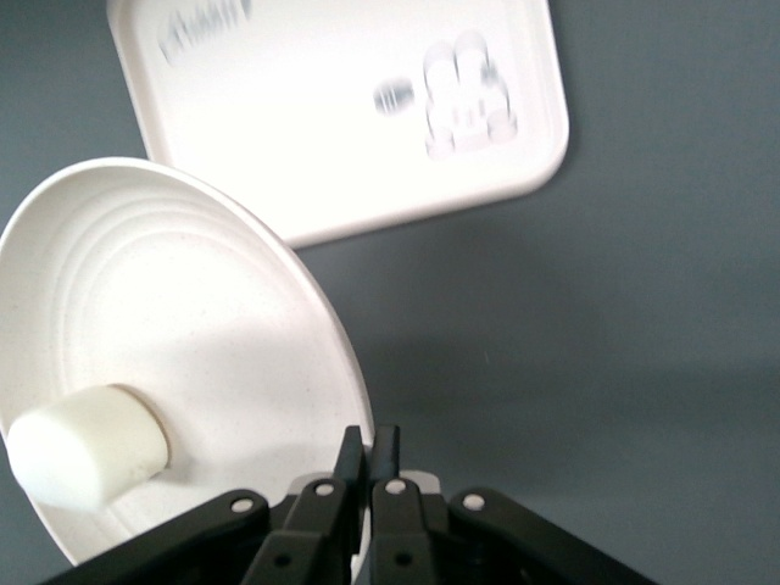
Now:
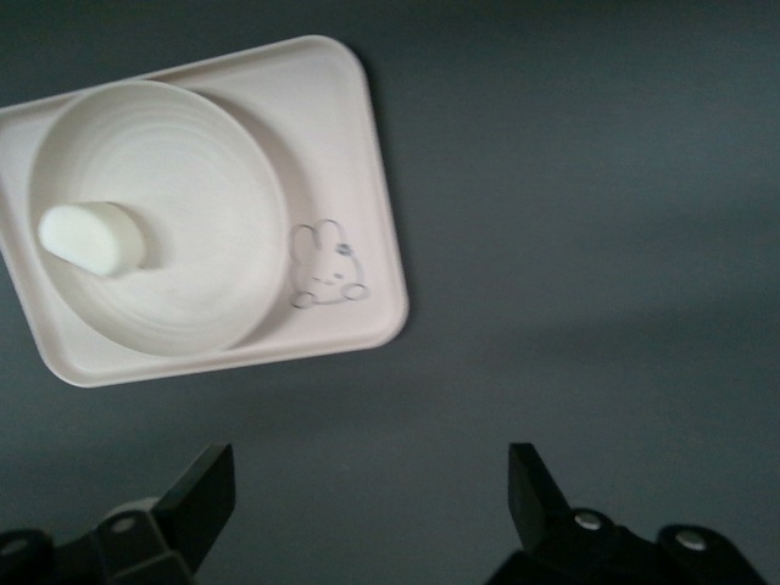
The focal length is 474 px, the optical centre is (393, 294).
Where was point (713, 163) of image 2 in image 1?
out of view
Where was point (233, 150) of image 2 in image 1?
out of view
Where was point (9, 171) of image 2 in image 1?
[148, 45]
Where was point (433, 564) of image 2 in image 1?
[603, 489]
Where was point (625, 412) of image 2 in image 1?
out of view
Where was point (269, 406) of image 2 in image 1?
[401, 282]
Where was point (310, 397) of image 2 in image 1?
[448, 269]
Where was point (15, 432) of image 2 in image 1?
hidden
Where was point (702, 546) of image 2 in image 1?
on the gripper
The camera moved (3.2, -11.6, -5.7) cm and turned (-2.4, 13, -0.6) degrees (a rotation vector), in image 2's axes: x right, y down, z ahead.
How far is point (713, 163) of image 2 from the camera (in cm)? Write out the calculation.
Match in image 1: out of view, so can't triangulate
Estimated depth ≈ 32.0 cm
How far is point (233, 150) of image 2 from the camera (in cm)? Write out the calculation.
Match in image 1: out of view, so can't triangulate
Estimated depth ≈ 34.3 cm
